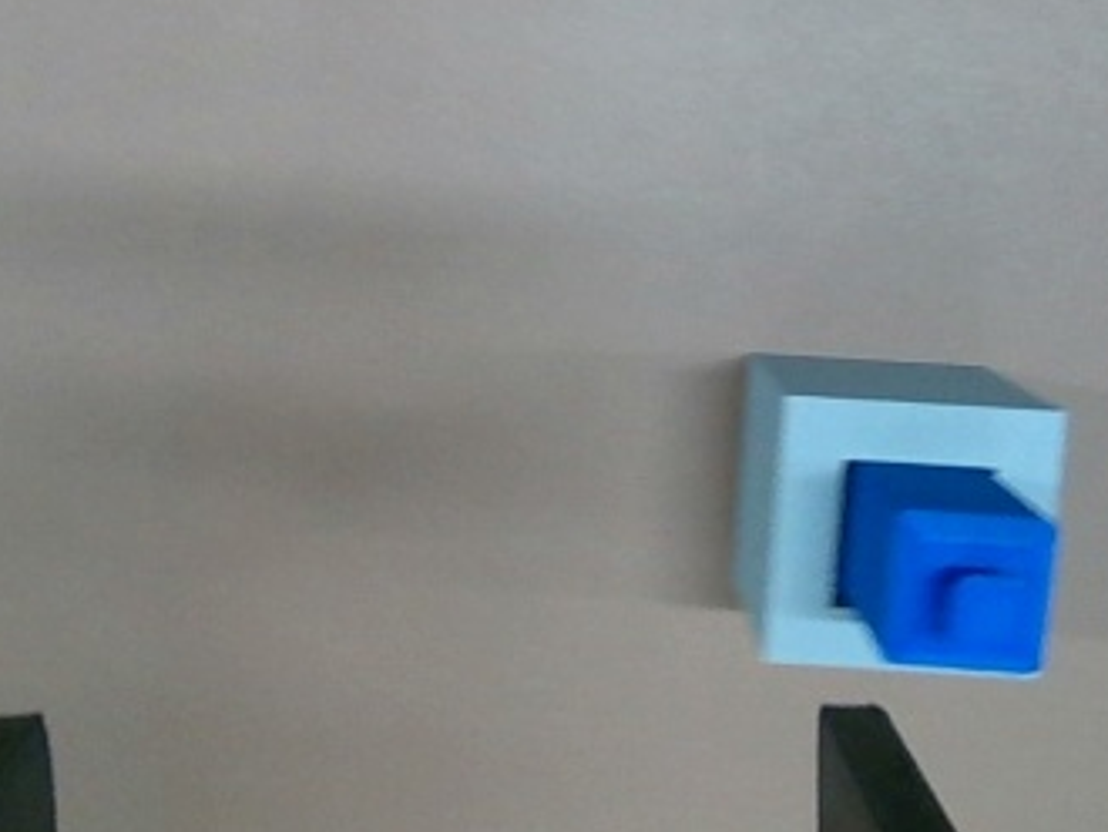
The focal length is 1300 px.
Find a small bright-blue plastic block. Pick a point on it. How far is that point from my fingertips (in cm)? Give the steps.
Where the fingertips would meet: pixel (447, 701), depth ≈ 15.5 cm
Small bright-blue plastic block: pixel (951, 558), depth ≈ 36.1 cm
Ahead = object depth - fingertip depth = 36.1 - 15.5 = 20.6 cm
Right of the fingertips ≈ 12.8 cm
Down from the fingertips ≈ 3.1 cm
Distance = √(ahead² + right² + down²) = √(20.6² + 12.8² + 3.1²) = 24.5 cm
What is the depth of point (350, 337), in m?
0.50
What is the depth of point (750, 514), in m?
0.47
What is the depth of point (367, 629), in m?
0.51
